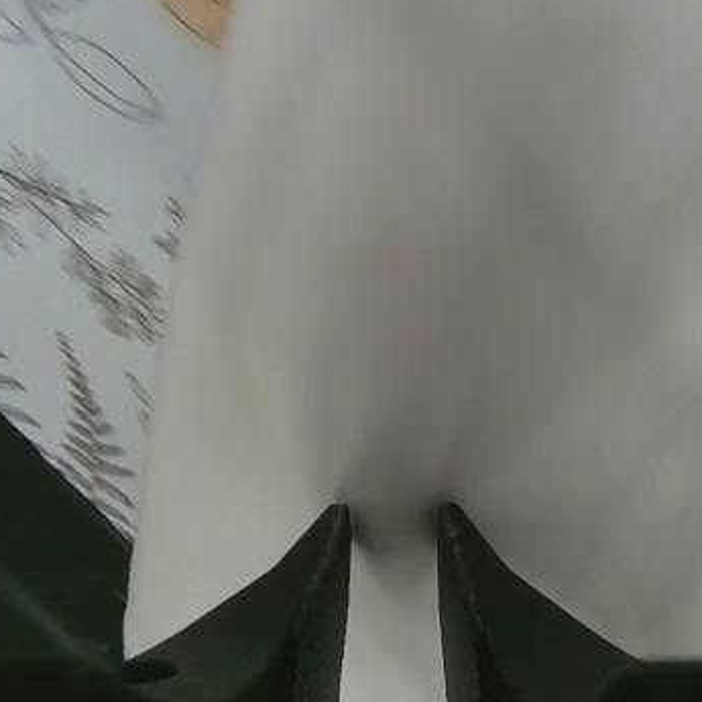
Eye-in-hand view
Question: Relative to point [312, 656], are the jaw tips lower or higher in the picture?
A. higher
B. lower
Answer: A

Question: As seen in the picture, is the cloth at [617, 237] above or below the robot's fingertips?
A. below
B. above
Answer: B

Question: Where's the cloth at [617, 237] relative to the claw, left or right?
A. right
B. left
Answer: A

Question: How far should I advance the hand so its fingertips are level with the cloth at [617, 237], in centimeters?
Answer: 1.5 cm.

